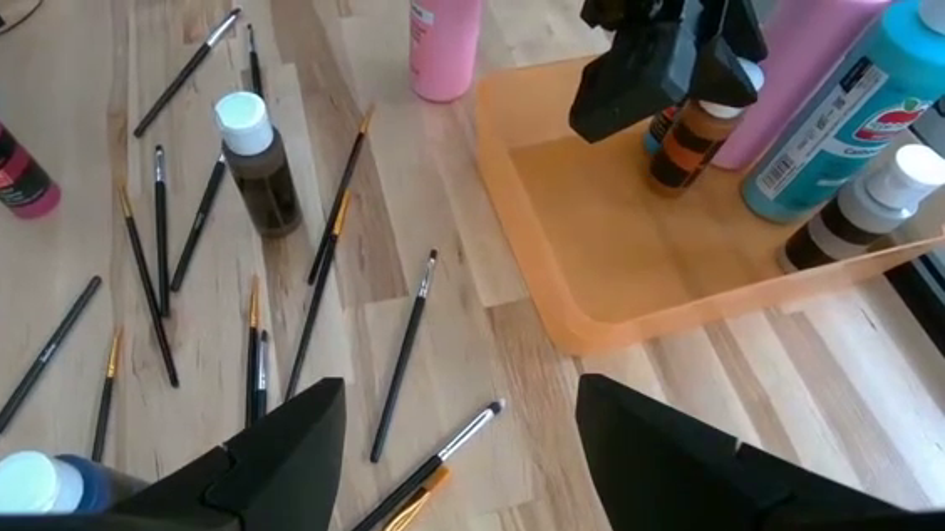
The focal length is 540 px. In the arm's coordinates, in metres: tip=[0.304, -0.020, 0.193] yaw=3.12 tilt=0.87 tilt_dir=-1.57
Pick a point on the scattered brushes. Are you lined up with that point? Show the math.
Scattered brushes: pixel (406, 354)
Where the gripper would land if lowered straight down: (446, 524)
Error right in the image ≈ -0.023 m
Error up in the image ≈ 0.095 m
Image right, in the arm's axes = (cos(yaw), sin(yaw)) = (cos(3.12), sin(3.12)) = (-1.000, 0.022)
Image up, in the arm's axes = (-sin(yaw), cos(yaw)) = (-0.022, -1.000)
Move = error right · image right + error up · image up = -0.023 · (-1.000, 0.022) + 0.095 · (-0.022, -1.000) = (0.021, -0.096) m
Target = tip + move = (0.304, -0.020) + (0.021, -0.096) = (0.325, -0.116) m
Distance to move = √(0.021² + (-0.096)²) = 0.098 m
Lined up (within 0.02 m)? 0.098 ≥ 0.02, so no
